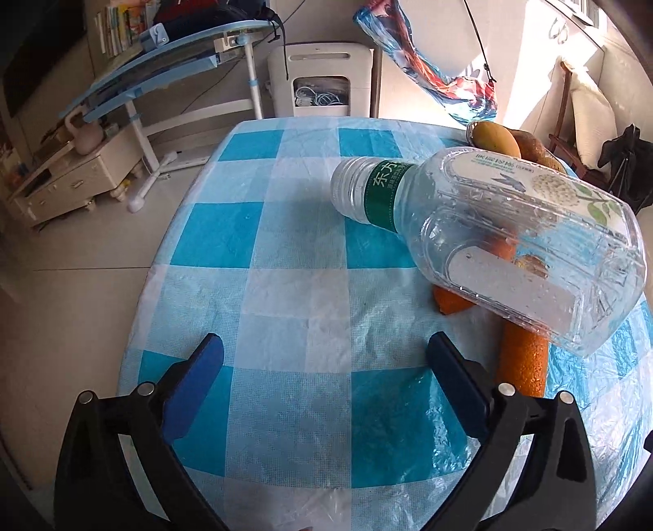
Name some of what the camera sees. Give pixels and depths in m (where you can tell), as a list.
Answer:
- checked counter [285,306]: 0.124 m
- empty clear plastic bottle [489,241]

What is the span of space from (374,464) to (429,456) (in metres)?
0.03

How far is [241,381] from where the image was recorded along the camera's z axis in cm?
10.2

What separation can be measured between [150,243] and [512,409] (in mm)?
971

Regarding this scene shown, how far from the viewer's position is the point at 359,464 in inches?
3.15

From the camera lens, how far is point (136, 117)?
724 mm

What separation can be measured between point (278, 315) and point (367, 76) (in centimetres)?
88.4

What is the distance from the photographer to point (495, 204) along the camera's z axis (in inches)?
2.44

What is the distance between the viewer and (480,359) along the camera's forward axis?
103 millimetres

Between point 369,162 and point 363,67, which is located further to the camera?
point 363,67

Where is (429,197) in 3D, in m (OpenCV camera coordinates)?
(0.038, -0.025, 0.084)

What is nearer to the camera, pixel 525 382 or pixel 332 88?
pixel 525 382

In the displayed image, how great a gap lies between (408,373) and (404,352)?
0.034ft

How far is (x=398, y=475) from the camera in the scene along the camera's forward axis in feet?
0.25

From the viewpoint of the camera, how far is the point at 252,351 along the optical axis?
0.11m

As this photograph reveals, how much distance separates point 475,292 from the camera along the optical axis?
8.1 cm

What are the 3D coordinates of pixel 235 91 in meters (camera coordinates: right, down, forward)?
(-0.383, -0.746, 0.842)

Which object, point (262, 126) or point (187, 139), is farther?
point (187, 139)
